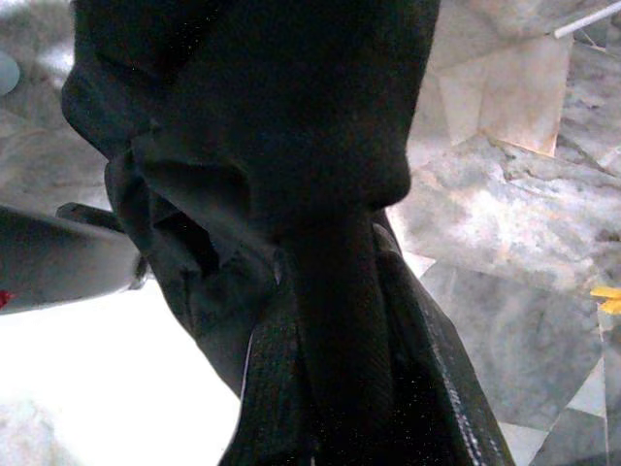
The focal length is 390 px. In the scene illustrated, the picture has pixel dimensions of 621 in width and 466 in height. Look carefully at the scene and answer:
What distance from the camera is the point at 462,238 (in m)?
0.86

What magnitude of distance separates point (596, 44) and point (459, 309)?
2.456ft

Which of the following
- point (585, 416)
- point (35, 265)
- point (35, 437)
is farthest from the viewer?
point (585, 416)

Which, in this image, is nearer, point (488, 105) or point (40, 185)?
point (40, 185)

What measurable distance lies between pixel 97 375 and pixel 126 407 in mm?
78

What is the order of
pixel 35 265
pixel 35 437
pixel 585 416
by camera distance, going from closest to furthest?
1. pixel 35 265
2. pixel 35 437
3. pixel 585 416

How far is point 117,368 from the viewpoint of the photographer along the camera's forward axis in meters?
0.70

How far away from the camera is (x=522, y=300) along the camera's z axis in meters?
0.88

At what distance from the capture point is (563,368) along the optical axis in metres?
0.88

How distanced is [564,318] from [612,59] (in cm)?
65.5

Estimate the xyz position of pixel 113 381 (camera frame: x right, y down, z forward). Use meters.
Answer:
(-0.356, 0.270, 0.700)

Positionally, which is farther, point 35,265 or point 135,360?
point 135,360

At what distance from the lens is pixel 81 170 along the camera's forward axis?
72.7 cm

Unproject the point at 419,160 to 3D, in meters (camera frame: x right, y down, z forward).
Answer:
(0.240, -0.155, 0.862)

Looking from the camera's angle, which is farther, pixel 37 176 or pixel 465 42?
pixel 465 42

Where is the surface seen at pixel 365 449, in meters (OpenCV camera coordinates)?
(0.008, 0.031, 0.056)

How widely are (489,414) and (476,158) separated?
36.20 inches

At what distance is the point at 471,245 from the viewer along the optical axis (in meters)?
0.87

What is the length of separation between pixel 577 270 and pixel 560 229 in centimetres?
10.3

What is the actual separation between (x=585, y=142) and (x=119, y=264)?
1.05 metres

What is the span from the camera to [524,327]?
34.36 inches

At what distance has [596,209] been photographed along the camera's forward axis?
3.051ft

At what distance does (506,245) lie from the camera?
2.892ft
